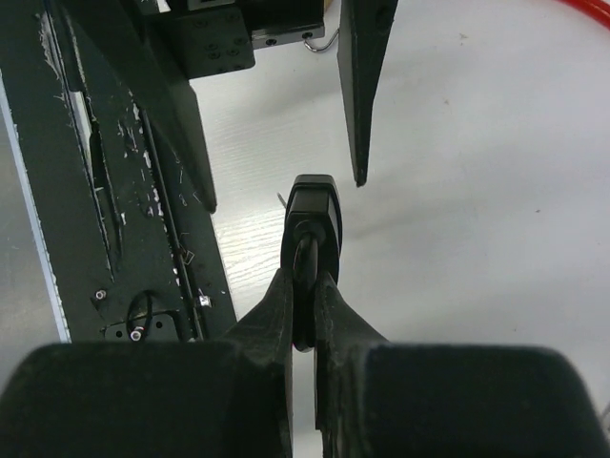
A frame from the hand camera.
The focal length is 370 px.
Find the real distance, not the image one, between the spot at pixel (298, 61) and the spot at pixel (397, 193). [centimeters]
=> About 15.2 cm
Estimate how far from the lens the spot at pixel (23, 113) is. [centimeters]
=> About 35.2 cm
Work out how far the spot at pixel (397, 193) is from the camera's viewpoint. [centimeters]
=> About 34.2 cm
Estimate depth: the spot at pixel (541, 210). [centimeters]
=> About 33.7 cm
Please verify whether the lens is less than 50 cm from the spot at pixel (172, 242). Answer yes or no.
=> Yes
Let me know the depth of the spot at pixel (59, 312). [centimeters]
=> About 35.6 cm
